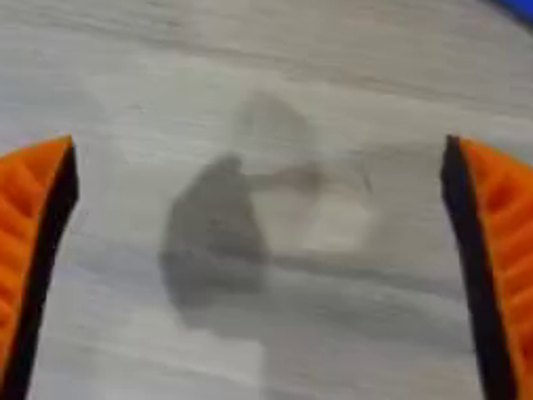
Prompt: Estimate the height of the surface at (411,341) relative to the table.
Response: 0 mm

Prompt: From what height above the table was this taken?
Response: 366 mm

